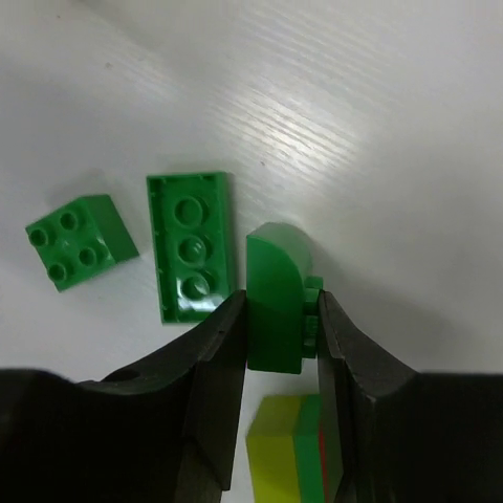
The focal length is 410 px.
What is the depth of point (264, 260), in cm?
13.6
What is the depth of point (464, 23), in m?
0.151
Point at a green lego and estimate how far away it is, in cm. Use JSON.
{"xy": [81, 240], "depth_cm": 16.6}
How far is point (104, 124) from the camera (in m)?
0.177
